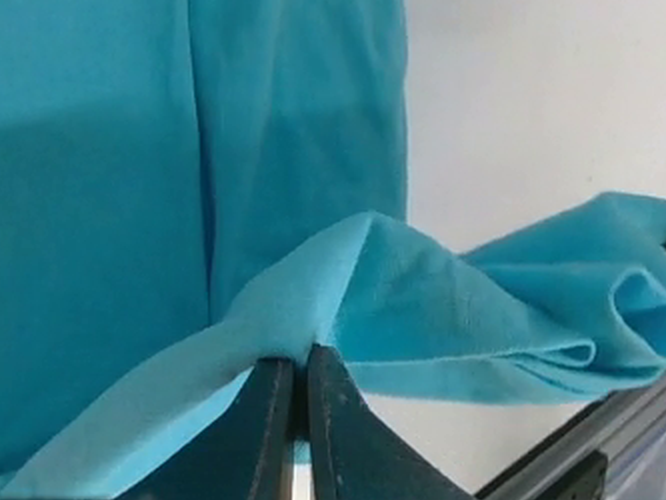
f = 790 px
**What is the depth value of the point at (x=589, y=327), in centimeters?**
Roughly 20.0 cm.

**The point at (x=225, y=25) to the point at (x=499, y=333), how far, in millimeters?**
Around 137 mm, point to point.

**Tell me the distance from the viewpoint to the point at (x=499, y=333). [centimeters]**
I'd estimate 18.1 cm.

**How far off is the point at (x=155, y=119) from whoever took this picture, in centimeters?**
Estimated at 24.6 cm.

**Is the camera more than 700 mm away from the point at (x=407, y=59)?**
No.

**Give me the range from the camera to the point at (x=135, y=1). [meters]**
The depth is 0.230 m.

